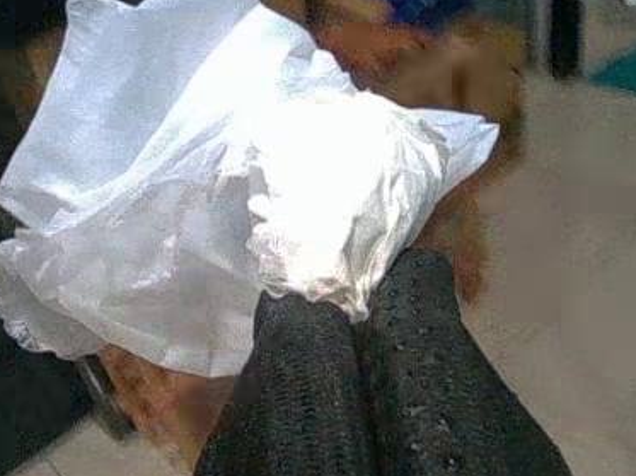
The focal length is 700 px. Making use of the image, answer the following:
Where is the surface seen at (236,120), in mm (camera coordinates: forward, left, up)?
(123, 15, 21)

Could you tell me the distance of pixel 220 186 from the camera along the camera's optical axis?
0.374 feet

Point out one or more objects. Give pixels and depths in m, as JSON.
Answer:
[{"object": "crumpled white tissue", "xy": [203, 198], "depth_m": 0.118}]

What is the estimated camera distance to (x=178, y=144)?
0.419 ft

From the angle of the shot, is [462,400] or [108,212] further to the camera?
[108,212]

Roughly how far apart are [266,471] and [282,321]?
0.070 ft

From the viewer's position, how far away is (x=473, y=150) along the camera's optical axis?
11.1 centimetres

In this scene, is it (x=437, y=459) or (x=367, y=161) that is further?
(x=367, y=161)

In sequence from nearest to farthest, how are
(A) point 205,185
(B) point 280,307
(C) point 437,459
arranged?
(C) point 437,459, (B) point 280,307, (A) point 205,185

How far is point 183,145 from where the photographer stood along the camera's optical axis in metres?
0.128

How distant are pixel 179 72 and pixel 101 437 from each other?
3.319 feet

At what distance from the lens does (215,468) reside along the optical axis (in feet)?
0.212

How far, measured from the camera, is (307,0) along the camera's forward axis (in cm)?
113.5

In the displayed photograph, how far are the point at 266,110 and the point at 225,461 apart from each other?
6.5cm

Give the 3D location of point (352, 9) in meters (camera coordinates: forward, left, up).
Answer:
(1.096, -0.052, 0.362)

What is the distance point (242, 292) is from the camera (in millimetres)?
122

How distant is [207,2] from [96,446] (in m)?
1.006

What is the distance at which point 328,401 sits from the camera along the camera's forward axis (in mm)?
67
